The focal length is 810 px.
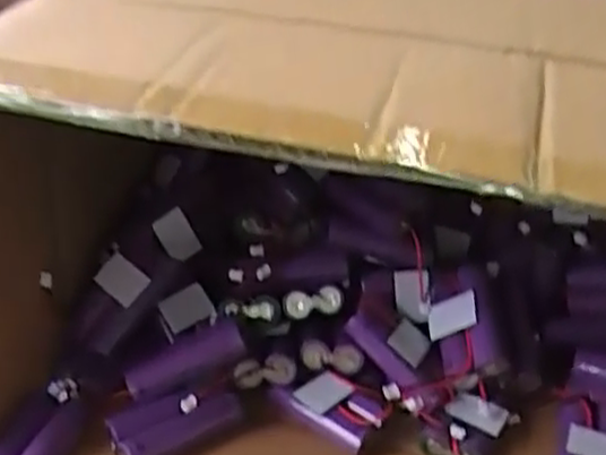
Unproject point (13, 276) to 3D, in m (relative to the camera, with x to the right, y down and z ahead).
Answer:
(-0.146, 0.025, 0.400)

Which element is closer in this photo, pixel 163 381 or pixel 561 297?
pixel 163 381

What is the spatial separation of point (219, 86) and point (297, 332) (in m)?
0.212

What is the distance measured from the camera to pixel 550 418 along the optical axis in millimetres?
457

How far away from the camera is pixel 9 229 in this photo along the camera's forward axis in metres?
0.374

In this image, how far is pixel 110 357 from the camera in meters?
0.442

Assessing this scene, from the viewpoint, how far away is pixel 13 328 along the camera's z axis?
16.73 inches

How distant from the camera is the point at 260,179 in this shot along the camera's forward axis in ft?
1.603

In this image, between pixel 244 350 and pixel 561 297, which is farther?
pixel 561 297

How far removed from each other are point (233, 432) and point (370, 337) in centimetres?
9.0

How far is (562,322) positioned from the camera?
1.612 ft

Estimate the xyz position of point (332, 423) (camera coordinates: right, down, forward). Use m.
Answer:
(0.016, 0.105, 0.431)

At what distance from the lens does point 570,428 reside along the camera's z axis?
0.431 m

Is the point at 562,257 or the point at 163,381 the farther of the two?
the point at 562,257

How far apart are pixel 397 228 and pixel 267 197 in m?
0.084

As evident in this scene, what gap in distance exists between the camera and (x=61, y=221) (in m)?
0.379

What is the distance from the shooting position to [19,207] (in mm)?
361

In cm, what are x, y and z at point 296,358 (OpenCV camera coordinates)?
(-0.4, 7.2, 44.3)

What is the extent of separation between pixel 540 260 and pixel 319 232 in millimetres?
139

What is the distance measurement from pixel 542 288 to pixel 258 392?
18.9cm

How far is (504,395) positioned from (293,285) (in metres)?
0.131
